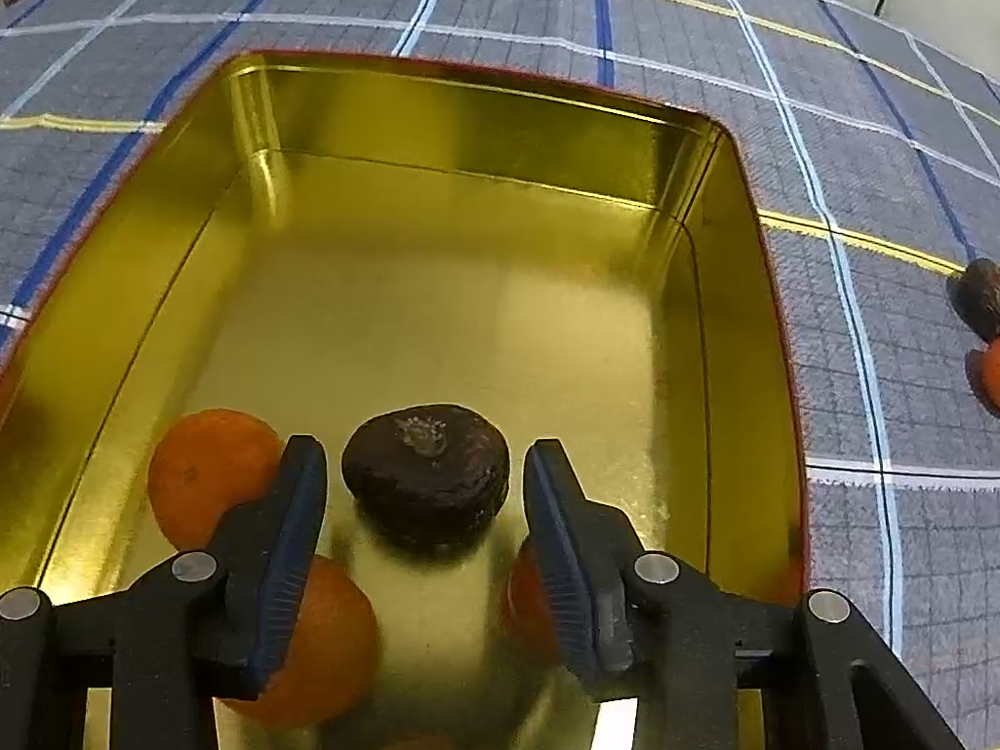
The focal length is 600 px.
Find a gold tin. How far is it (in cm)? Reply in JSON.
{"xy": [263, 123], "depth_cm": 21.2}
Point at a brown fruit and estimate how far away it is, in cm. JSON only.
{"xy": [424, 476], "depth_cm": 12.6}
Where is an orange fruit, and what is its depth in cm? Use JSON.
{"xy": [212, 474], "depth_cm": 12.2}
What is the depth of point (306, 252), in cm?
20.1
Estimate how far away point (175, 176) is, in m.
0.17
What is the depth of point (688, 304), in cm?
18.9
